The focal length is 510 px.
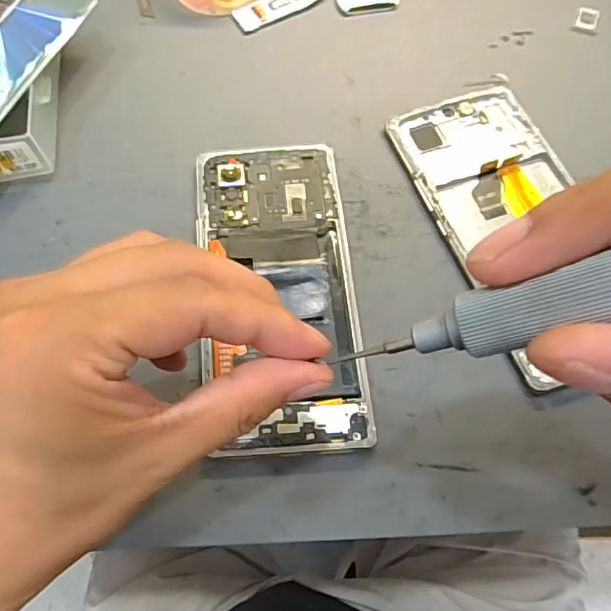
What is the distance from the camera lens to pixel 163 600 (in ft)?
1.329

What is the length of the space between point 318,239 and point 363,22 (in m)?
0.161

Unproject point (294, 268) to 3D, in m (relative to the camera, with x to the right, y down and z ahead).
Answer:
(-0.006, -0.016, 0.236)

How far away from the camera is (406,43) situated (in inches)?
12.74

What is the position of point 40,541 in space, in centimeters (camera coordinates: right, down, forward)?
(-6.9, 6.2, 12.3)

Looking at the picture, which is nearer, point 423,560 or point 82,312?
point 82,312

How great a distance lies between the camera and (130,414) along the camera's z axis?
123 mm

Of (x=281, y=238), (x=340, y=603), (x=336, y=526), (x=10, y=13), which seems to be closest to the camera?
(x=336, y=526)

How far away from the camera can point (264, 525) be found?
202 mm

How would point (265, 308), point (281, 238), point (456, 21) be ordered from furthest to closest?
point (456, 21) > point (281, 238) > point (265, 308)

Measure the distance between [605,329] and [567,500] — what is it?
0.146 m

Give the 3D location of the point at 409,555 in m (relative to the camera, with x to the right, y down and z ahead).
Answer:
(0.100, 0.246, 0.503)

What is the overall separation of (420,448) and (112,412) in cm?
14.3

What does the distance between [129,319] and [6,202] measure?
193mm

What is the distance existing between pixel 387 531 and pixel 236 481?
0.064 meters

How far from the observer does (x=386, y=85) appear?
30.9 centimetres

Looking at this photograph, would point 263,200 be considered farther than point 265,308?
Yes

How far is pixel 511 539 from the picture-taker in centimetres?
47.5

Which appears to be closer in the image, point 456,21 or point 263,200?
point 263,200

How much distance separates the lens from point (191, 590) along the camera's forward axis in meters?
0.426

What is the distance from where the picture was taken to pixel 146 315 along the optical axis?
4.73 inches

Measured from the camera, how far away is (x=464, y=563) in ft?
1.545

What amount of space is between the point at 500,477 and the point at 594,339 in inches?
5.33
